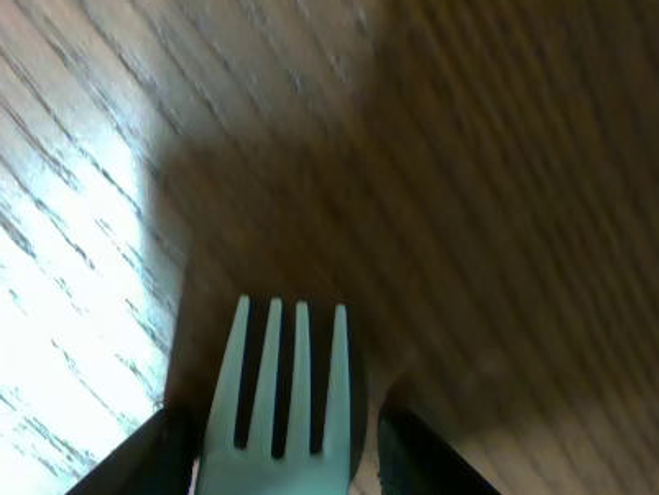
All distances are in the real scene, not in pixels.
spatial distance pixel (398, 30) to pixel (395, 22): 0.1 centimeters
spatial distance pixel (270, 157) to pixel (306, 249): 1.5 centimeters
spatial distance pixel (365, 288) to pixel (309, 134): 2.6 centimeters
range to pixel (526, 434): 10.1 centimeters
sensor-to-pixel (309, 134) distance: 7.7 centimeters
